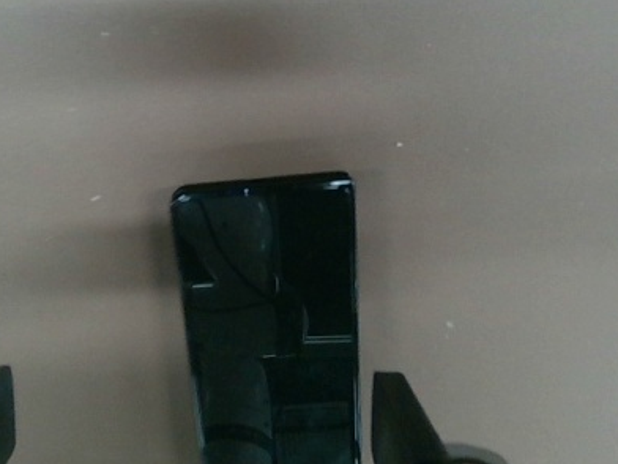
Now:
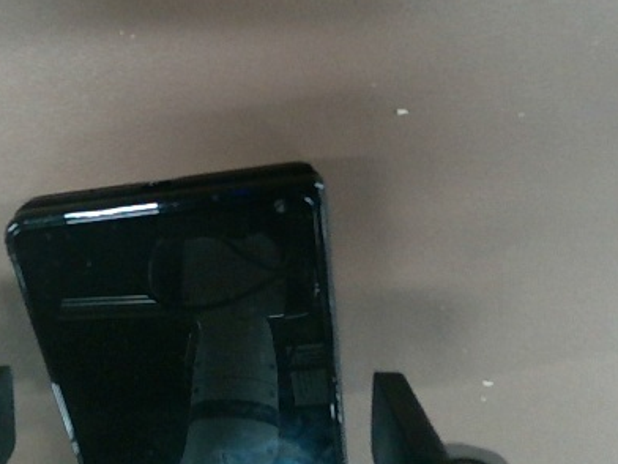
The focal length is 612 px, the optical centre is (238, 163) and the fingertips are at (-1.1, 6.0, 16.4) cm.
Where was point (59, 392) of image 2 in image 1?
[185, 324]
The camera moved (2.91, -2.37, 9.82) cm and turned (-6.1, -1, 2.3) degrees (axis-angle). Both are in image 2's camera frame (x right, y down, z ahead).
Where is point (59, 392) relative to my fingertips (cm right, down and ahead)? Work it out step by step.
In image 1: (185, 324)
Lens distortion: small
With the camera's turn undone = (185, 324) rotated by (6.1, 1, -2.3) degrees = (202, 258)
Disparity in x = 202 - 59 = 143 px
Pixels from centre = 202 - 238 = -36 px
Depth = (focal length * move right - pixels from centre * move ahead) / disparity = (612 * 2.91 - (-36) * 9.82) / 143 = (1780.92 - (-353.52)) / 143 = 2134.44 / 143 = 14.9 cm
Right of the camera = (x - centre x) * depth / focal length = (59 - 238) * 14.9 / 612 = -4.4 cm
Down from the camera = (y - centre y) * depth / focal length = (392 - 163) * 14.9 / 612 = 5.6 cm
Offset = (right, down, depth) - fingertips = (-4.4, 5.6, 14.9) - (-1.1, 6.0, 16.4) = (-3.3, -0.4, -1.5) cm
Between the fingers? maybe
